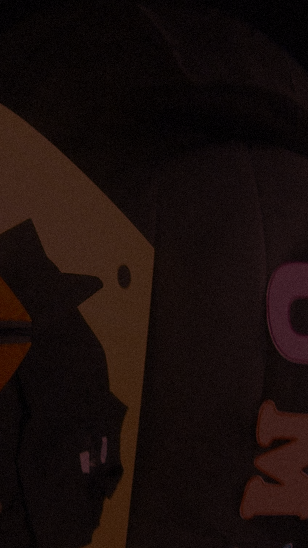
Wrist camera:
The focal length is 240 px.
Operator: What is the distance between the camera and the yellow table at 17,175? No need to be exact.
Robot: The depth is 223 millimetres.
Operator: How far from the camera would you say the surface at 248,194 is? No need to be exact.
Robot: Somewhere near 610 millimetres.
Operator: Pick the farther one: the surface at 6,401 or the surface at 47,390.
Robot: The surface at 47,390.
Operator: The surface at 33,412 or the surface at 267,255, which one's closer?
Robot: I'd say the surface at 33,412.
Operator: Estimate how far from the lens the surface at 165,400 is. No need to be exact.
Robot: I'd estimate 506 millimetres.
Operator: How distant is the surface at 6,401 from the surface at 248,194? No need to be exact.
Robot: My estimate is 764 millimetres.
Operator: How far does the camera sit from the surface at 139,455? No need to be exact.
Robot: Depth: 474 millimetres.
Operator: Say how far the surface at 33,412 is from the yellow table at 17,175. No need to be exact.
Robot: 294 millimetres
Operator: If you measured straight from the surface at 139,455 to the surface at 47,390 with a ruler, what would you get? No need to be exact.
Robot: About 433 millimetres, straight-line.
